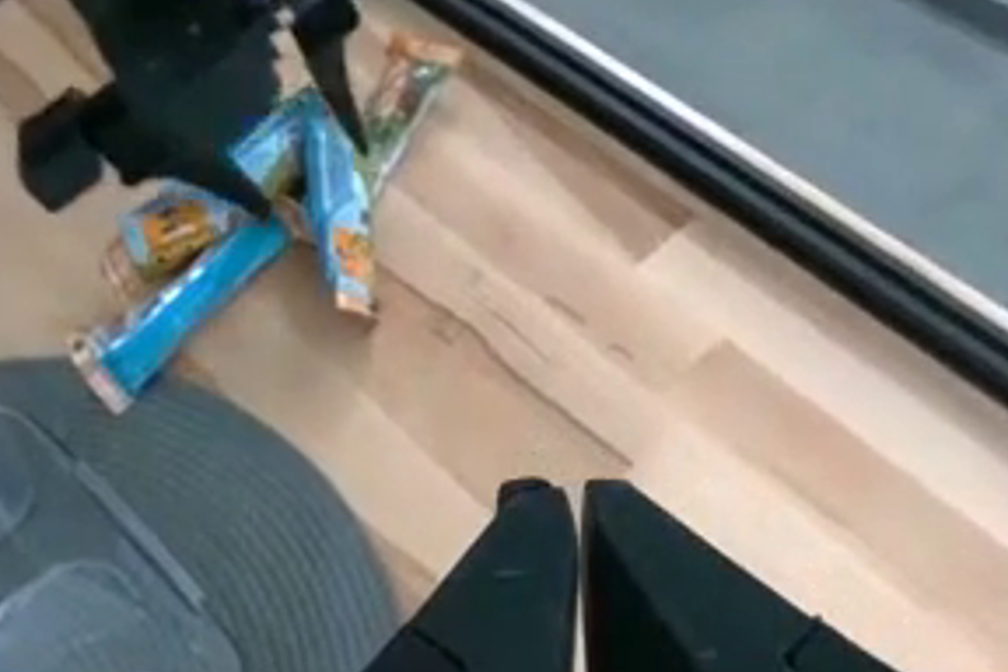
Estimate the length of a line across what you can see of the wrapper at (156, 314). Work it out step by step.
Real size ≈ 10.2 cm
Edges: (89, 381), (249, 224)
Size in pixels = √((249 - 89)² + (381 - 224)²) = 224 px
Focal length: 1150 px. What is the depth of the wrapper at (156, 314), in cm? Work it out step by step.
Distance from the camera = focal length · real size / size in pixels = 1150 · 10.2 / 224 = 52.4 cm
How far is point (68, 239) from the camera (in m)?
0.57
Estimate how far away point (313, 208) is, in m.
0.53
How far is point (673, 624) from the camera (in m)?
0.08
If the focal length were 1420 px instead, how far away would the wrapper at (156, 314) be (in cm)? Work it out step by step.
Distance from the camera = focal length · real size / size in pixels = 1420 · 10.2 / 224 = 64.7 cm
